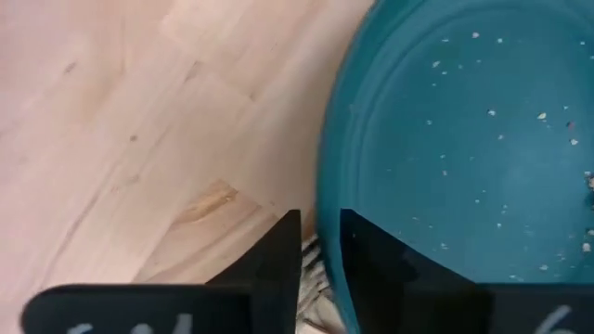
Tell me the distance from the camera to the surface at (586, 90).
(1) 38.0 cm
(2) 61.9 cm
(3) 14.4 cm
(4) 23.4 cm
3
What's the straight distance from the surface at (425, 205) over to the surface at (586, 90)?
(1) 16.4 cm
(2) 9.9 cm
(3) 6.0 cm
2
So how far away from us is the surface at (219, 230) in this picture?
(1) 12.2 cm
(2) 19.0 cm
1
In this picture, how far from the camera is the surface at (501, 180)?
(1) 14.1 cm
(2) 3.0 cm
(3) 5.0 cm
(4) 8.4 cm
1
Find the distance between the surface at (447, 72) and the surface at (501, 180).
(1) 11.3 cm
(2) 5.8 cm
2
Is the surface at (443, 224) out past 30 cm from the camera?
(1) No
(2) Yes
1
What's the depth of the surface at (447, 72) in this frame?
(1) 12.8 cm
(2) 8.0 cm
1
